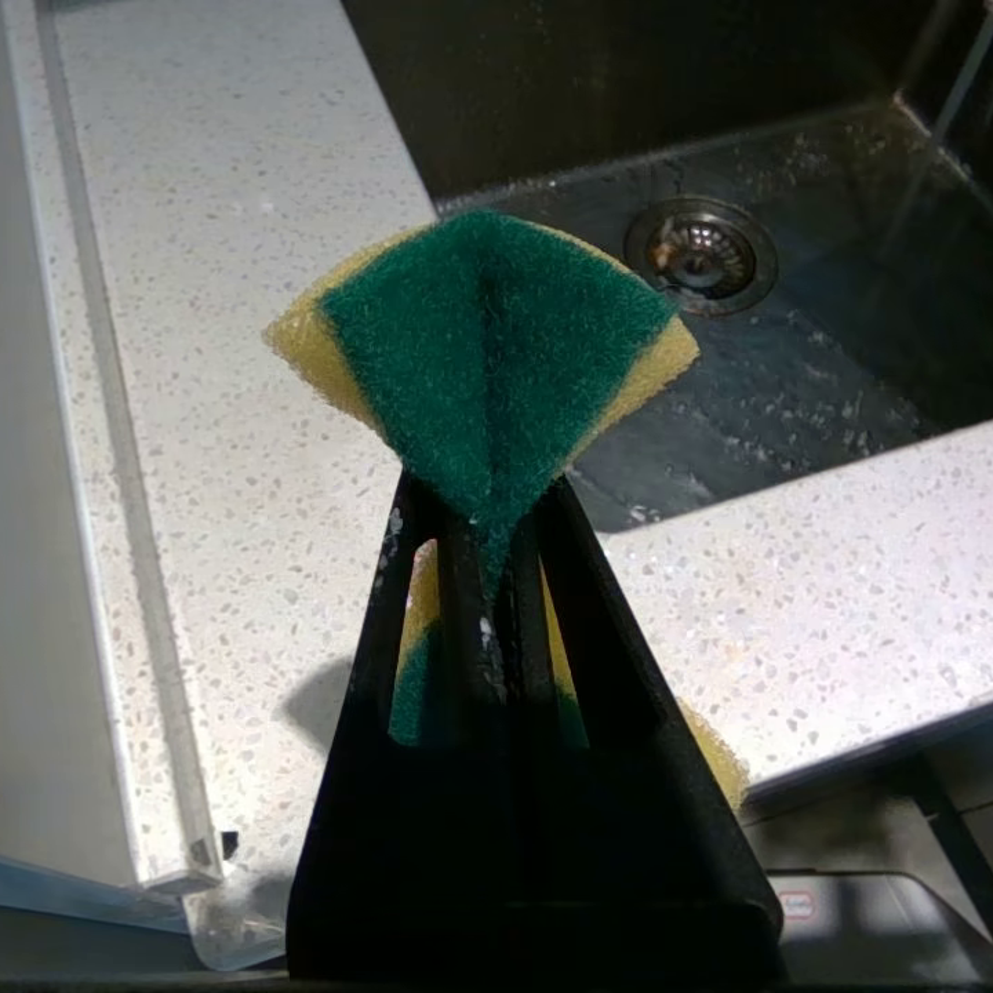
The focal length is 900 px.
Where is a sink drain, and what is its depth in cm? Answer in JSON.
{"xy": [704, 257], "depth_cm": 69.6}
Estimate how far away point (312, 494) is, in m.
0.351
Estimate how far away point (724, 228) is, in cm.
70.9
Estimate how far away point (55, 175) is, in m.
0.380
